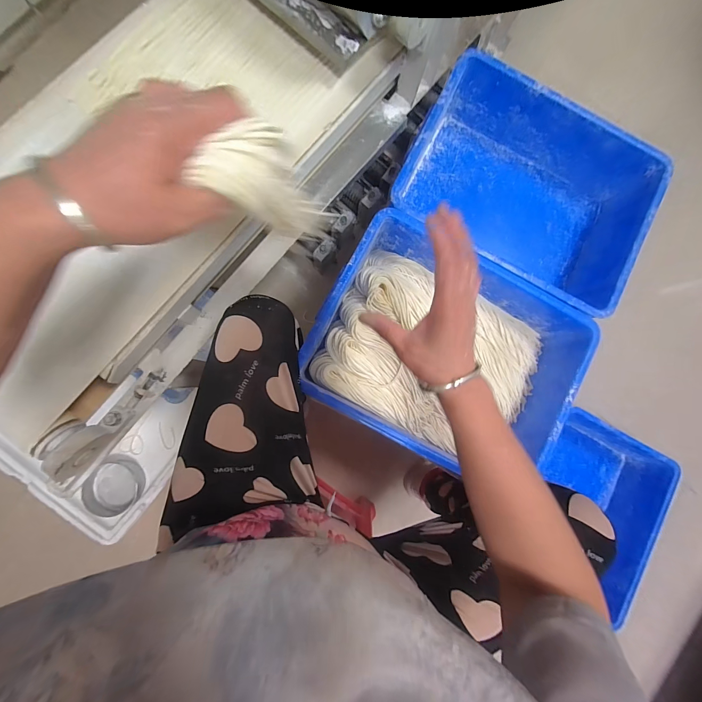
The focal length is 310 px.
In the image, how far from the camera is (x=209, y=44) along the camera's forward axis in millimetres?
461

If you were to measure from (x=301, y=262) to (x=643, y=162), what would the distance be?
0.735 meters

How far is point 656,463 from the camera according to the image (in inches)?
31.16

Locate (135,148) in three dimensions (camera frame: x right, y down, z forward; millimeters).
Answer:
(-114, -107, 166)

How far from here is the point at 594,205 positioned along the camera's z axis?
2.230 feet

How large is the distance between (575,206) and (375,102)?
0.477 meters

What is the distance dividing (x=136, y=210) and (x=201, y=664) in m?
0.235

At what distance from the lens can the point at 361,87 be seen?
18.89 inches

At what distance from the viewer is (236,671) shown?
15.6cm

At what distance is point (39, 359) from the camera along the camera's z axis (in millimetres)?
396

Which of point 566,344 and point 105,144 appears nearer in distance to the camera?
point 105,144

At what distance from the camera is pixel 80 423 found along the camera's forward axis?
1.434 ft

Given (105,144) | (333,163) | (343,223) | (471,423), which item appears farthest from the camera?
(343,223)

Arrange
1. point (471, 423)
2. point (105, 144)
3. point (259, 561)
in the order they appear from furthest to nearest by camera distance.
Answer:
point (471, 423), point (259, 561), point (105, 144)

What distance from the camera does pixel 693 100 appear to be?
1042 millimetres

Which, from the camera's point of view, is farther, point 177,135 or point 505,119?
point 505,119

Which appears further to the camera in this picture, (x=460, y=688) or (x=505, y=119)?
(x=505, y=119)

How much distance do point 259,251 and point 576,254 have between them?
2.158 ft

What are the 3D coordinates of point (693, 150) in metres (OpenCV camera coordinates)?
(1.244, -0.728, 1.139)

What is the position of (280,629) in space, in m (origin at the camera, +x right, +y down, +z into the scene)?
(-0.039, 0.153, 0.173)

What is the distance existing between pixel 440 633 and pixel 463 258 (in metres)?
0.266

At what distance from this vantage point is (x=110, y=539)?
2.440ft

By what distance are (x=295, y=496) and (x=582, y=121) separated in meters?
0.797
